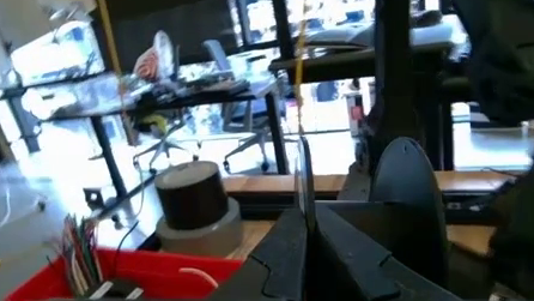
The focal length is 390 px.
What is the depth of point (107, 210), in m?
2.857
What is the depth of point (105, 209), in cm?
284.9
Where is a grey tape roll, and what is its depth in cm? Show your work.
Location: (213, 241)
Edges: (162, 246), (240, 223)
Span in pixels = √((240 − 162)² + (246 − 223)²) = 81 px
Actual span ≈ 12.4 cm
Depth = focal length × actual span ÷ span in pixels = 390 × 12.4 ÷ 81 = 59.7 cm
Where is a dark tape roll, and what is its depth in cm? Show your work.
Location: (189, 185)
Edges: (161, 204), (222, 187)
Span in pixels = √((222 − 161)² + (204 − 187)²) = 63 px
Actual span ≈ 9.6 cm
Depth = focal length × actual span ÷ span in pixels = 390 × 9.6 ÷ 63 = 59.4 cm
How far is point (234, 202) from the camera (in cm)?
64.9
